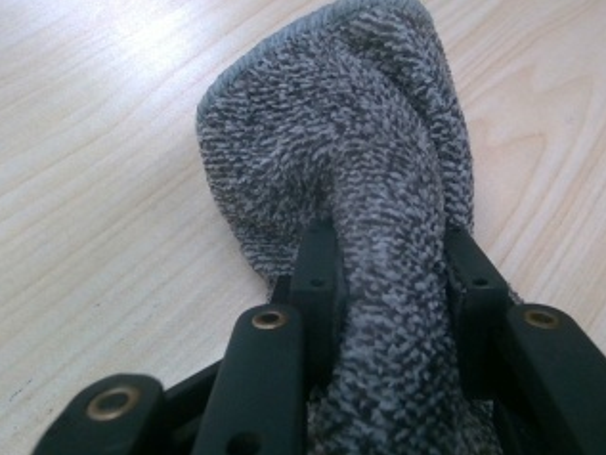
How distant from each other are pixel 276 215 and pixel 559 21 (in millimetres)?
175

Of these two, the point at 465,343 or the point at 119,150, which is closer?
the point at 465,343

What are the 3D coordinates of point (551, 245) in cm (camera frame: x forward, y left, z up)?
(13.3, -8.4, -0.6)

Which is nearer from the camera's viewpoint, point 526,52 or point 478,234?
point 478,234

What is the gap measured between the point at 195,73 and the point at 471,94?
11.3 centimetres

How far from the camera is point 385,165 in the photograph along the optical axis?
0.081m

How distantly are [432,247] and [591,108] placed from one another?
13.4 centimetres

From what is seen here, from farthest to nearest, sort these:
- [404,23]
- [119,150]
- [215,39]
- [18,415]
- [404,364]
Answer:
[215,39], [119,150], [18,415], [404,23], [404,364]

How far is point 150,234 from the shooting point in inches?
5.66

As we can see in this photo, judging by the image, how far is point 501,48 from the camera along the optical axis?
6.86 inches

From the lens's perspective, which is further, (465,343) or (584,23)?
(584,23)

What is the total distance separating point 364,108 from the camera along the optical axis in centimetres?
8.6

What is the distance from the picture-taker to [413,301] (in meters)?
0.068

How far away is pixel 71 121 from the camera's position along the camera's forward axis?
0.547ft

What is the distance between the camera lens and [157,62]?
179mm

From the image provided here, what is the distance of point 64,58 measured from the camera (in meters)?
0.182

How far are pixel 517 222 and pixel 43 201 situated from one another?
16.4cm

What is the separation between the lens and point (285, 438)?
0.049 meters

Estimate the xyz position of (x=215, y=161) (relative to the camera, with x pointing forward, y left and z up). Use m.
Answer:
(0.100, 0.020, 0.016)

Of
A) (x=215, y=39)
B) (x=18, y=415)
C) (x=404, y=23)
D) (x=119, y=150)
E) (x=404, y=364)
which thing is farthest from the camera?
(x=215, y=39)

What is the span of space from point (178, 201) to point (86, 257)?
0.110 feet

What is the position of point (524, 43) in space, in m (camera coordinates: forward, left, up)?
(0.175, -0.099, 0.082)

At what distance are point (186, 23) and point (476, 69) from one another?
129 millimetres
